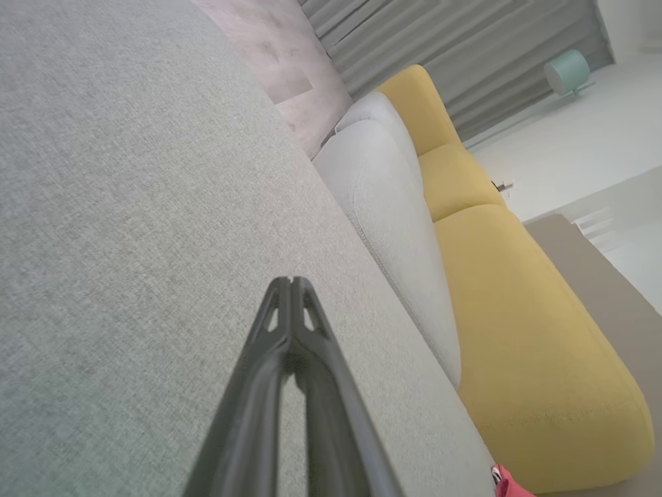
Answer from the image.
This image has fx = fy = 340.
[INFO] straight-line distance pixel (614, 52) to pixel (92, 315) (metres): 4.24
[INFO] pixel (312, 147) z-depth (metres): 1.69
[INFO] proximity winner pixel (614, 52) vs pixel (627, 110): pixel (627, 110)
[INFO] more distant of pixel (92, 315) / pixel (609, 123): pixel (609, 123)
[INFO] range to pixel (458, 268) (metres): 1.32
